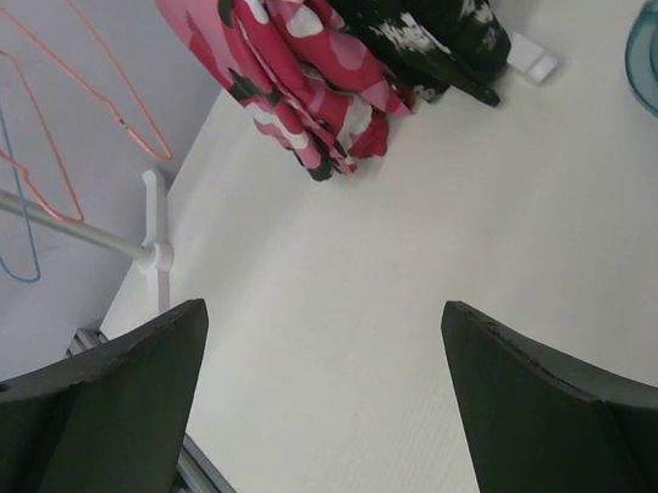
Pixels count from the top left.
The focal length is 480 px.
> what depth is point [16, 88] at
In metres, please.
Roughly 0.681 metres from the viewpoint.
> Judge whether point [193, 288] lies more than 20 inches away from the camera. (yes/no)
Yes
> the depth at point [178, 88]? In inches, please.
I'd say 33.2 inches.
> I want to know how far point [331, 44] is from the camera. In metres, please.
Around 0.426 metres.
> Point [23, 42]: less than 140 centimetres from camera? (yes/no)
Yes
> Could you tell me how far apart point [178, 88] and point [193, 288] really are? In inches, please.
roughly 14.7 inches
